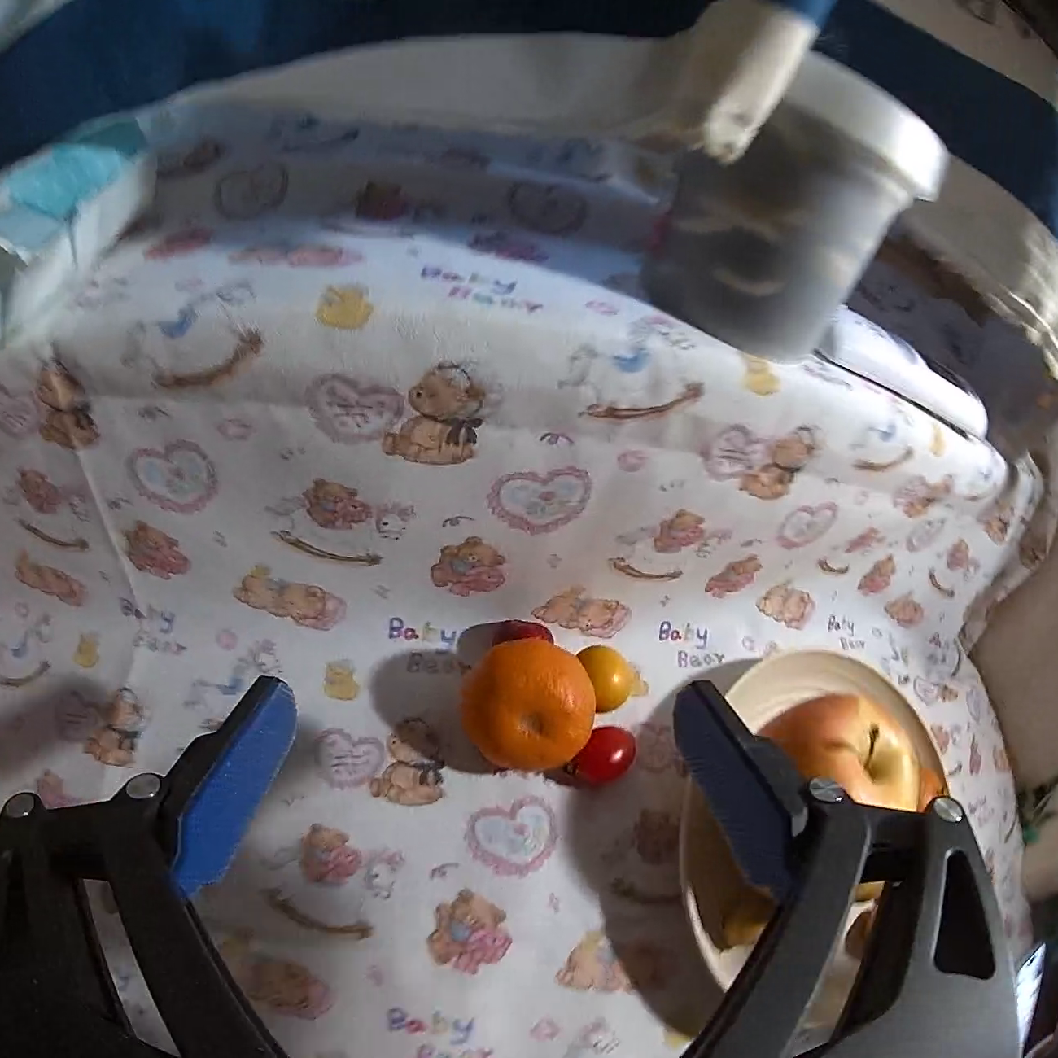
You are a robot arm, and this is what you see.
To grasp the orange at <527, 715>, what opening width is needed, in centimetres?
4.9 cm
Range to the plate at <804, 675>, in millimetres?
214 mm
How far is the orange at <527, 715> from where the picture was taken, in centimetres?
16.5 cm
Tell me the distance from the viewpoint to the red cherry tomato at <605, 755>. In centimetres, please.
18.0 cm
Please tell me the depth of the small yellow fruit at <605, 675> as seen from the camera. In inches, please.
7.7 in
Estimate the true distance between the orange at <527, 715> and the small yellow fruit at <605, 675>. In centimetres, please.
4.7 cm
